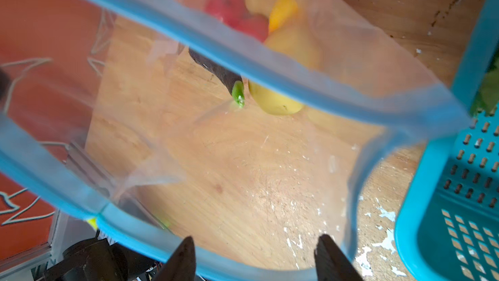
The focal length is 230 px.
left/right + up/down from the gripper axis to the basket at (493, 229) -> right 213 mm, down 88 mm
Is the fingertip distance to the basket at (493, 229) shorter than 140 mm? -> no
